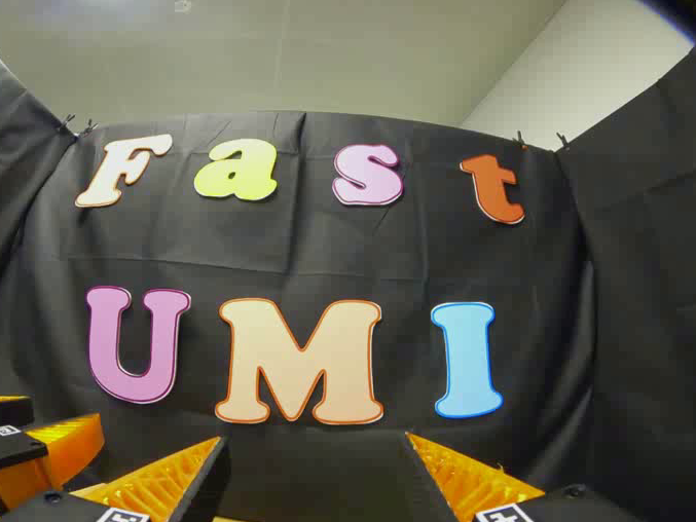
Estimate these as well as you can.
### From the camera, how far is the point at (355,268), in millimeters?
about 819 millimeters

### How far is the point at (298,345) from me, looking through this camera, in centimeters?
about 69.1 centimeters

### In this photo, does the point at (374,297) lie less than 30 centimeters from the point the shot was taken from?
no

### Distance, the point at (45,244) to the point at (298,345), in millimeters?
about 778 millimeters

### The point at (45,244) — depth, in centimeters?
about 62.0 centimeters

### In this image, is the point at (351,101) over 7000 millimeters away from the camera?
no

